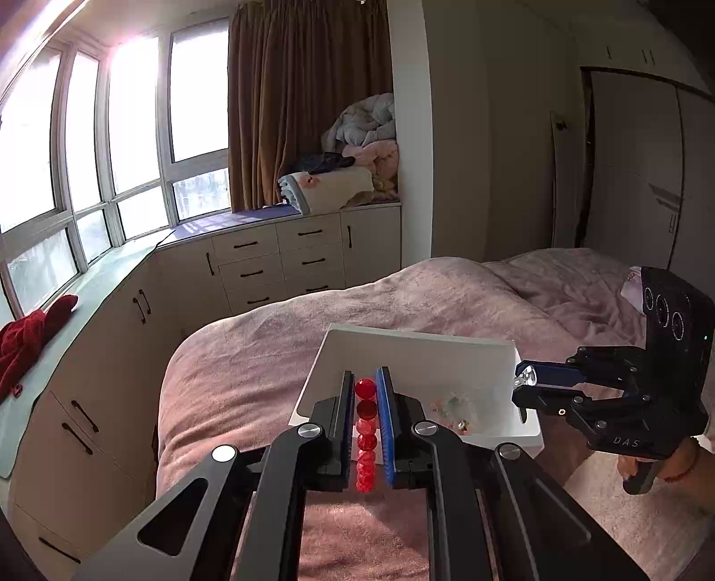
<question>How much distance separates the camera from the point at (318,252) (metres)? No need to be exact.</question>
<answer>about 1.5 meters</answer>
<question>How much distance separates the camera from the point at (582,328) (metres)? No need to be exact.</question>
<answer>about 0.5 meters</answer>
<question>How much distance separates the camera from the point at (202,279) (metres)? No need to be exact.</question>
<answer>about 1.3 meters</answer>
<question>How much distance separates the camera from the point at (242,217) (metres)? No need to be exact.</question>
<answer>about 1.5 meters</answer>
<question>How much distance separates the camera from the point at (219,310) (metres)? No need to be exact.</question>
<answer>about 1.5 meters</answer>
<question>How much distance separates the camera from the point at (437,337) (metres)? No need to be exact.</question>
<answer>about 0.4 meters</answer>
